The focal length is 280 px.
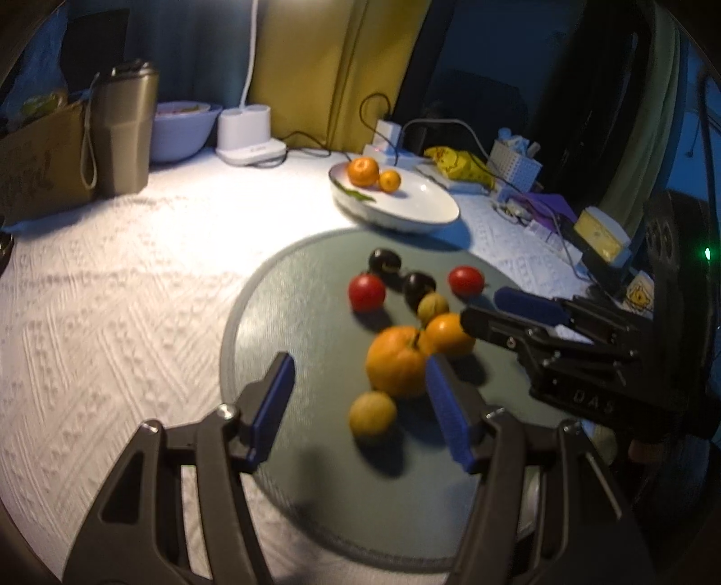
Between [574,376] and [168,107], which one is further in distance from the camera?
[168,107]

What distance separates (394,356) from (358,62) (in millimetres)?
477

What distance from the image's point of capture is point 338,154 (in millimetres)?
478

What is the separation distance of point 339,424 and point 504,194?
56.0 centimetres

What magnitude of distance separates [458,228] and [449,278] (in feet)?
0.496

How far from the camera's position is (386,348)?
0.477 feet

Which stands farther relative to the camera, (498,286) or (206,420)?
(498,286)

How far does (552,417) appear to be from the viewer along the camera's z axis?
0.551ft

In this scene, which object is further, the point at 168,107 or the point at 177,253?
the point at 168,107

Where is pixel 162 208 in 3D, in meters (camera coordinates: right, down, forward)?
(-0.213, -0.089, 0.234)

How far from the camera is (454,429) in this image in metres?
0.077

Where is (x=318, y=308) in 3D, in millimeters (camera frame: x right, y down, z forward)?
(-29, 13, 198)

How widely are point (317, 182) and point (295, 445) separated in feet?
1.084

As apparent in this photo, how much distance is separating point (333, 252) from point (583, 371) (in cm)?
21.5

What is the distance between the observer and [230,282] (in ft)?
0.638

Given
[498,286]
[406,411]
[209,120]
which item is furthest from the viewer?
[209,120]

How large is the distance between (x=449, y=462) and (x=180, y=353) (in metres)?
0.176

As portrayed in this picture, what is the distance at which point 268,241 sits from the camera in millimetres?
240

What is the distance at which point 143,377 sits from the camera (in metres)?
0.122

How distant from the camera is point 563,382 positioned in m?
0.084

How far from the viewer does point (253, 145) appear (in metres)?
0.379

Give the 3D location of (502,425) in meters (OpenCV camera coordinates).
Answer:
(0.042, 0.040, 0.066)

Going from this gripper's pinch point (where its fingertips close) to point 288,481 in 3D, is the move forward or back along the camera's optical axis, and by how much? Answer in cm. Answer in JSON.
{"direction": "back", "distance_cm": 2.1}

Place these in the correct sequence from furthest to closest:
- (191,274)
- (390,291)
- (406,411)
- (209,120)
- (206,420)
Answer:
1. (209,120)
2. (390,291)
3. (191,274)
4. (406,411)
5. (206,420)

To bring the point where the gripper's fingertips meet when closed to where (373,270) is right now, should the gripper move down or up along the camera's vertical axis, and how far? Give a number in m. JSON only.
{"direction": "up", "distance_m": 0.051}

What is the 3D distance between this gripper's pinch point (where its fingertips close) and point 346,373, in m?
0.039

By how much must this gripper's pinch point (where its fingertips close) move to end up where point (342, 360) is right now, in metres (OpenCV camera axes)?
(-0.010, 0.010, 0.041)
